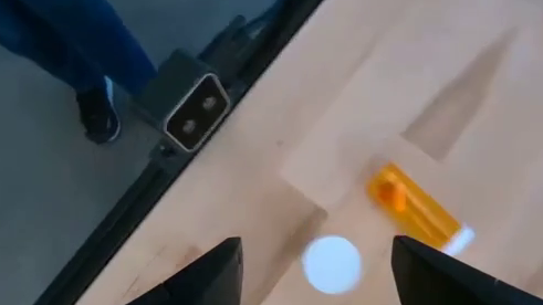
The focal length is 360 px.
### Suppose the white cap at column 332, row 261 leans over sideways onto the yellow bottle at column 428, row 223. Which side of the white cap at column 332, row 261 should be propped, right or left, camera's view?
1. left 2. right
2.

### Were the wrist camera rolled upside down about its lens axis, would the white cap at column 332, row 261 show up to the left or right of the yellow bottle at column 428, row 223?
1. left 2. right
2.

